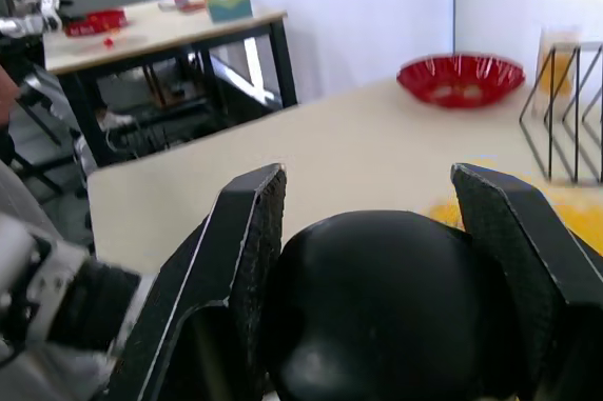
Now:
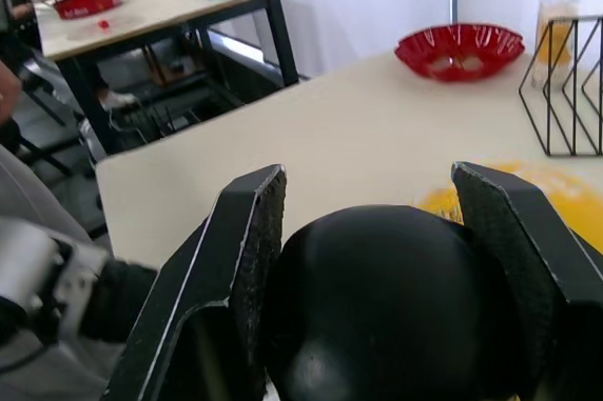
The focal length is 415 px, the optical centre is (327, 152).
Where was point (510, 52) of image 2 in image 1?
[511, 82]
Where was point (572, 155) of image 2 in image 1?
[574, 182]
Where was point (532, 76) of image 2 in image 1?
[533, 106]
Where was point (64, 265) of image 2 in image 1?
[41, 263]
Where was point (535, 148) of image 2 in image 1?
[536, 174]
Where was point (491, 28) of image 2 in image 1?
[492, 60]
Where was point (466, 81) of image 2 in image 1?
[467, 108]
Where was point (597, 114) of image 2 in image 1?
[598, 144]
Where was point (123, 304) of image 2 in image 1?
[103, 308]
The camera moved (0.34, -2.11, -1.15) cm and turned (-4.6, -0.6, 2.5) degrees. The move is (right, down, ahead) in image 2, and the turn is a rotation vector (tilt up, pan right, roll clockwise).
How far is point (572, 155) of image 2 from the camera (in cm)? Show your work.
Match in image 1: (574, 182)
Lens distortion: small
With the camera's turn undone = (574, 182) rotated by (4.6, 0.6, -2.5) degrees = (580, 138)
Shift in y = 138 − 155 = -17 px
Pixels from centre = 138 − 152 = -14 px
Depth = (focal length × move down − pixels from centre × move ahead) / shift = (415 × (-2.11) − (-14) × (-1.15)) / (-17) = (-875.65 − 16.1) / (-17) = -891.75 / (-17) = 52.5 cm
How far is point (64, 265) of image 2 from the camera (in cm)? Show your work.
Match in image 1: (41, 263)
Lens distortion: small
With the camera's turn undone = (41, 263) rotated by (4.6, 0.6, -2.5) degrees = (57, 239)
Shift in y = 239 − 265 = -26 px
Pixels from centre = 239 − 152 = 87 px
Depth = (focal length × move down − pixels from centre × move ahead) / shift = (415 × (-2.11) − 87 × (-1.15)) / (-26) = (-875.65 − (-100.05)) / (-26) = -775.6 / (-26) = 29.8 cm
